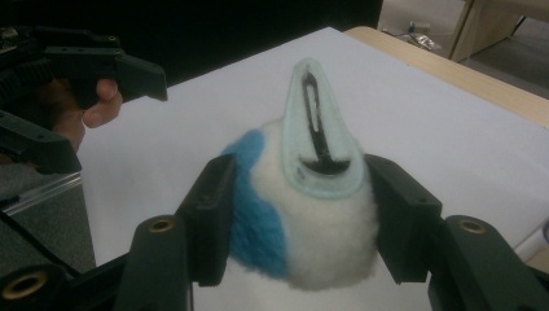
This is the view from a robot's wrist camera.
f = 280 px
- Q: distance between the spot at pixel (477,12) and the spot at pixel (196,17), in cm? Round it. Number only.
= 154
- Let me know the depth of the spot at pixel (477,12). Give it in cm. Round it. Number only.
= 148
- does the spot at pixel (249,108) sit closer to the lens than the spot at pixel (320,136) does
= No
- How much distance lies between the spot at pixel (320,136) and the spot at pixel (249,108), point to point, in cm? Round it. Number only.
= 34
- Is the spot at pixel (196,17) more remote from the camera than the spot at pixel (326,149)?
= Yes
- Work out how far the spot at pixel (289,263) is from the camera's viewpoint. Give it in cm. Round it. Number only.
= 7
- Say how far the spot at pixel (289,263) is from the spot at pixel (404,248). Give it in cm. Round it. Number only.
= 3
